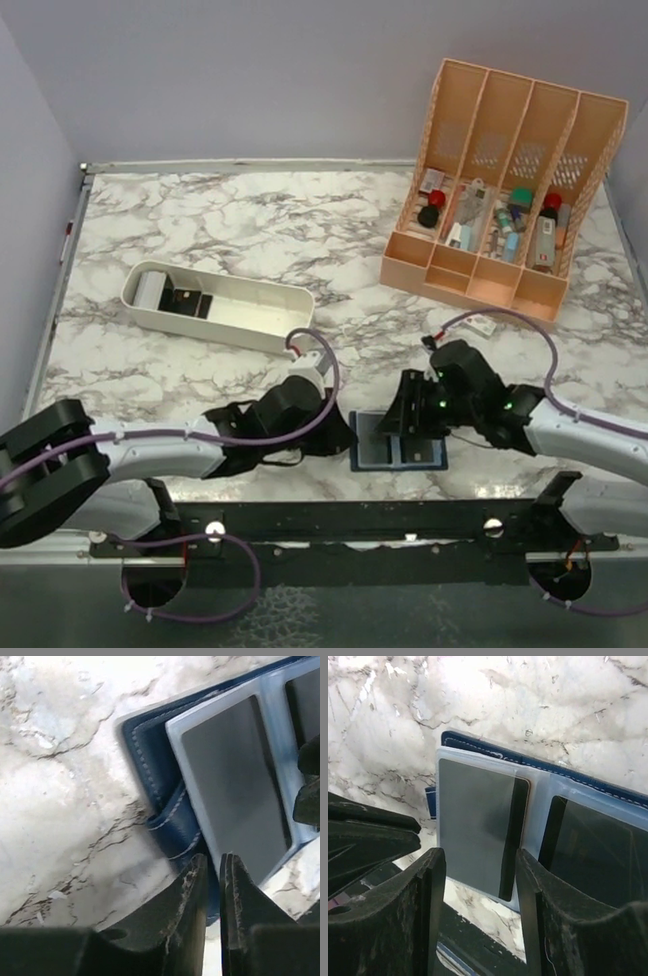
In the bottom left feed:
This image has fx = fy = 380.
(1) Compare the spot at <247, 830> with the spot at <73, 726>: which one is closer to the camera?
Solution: the spot at <73, 726>
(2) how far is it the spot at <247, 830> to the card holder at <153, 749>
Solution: roughly 6.0 centimeters
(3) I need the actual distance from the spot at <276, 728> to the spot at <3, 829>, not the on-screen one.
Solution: roughly 12.5 centimeters
